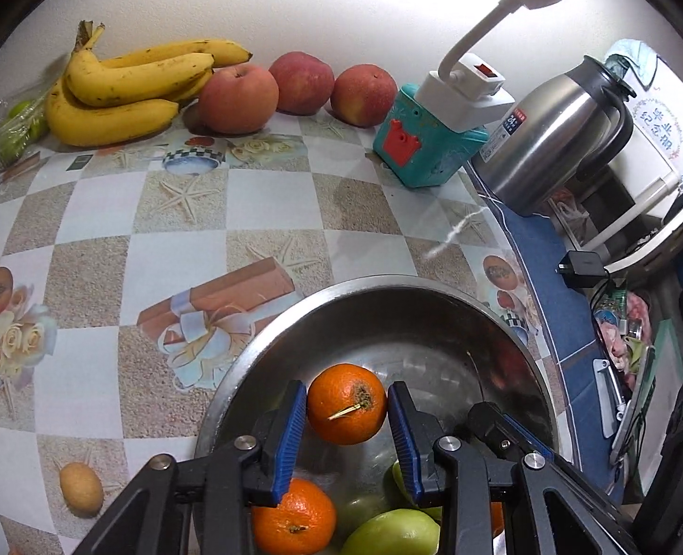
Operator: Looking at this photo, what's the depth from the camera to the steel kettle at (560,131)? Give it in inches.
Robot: 10.1 in
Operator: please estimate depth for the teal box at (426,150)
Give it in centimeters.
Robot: 23.2 cm
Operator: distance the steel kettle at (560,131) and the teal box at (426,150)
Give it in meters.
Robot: 0.219 m
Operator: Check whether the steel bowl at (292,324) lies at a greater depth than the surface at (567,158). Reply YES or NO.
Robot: NO
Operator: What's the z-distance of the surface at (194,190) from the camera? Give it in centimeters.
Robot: 18.3 cm
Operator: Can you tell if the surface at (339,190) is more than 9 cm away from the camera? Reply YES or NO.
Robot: YES
